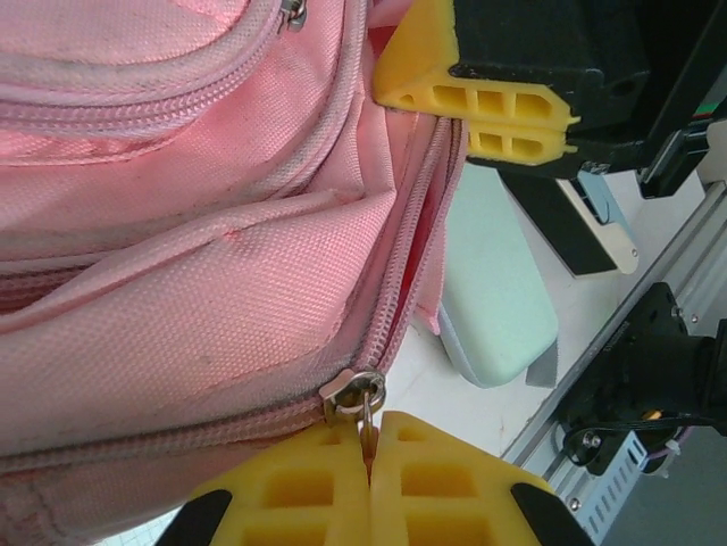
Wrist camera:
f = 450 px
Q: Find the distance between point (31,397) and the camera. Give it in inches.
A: Approx. 3.1 inches.
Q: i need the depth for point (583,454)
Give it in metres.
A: Approx. 0.351 metres.
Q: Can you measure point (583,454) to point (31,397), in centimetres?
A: Approx. 37.9 centimetres.
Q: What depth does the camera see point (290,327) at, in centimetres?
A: Approx. 9.5 centimetres.
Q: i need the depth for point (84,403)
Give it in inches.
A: Approx. 3.2 inches.
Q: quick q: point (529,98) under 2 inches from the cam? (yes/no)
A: No.
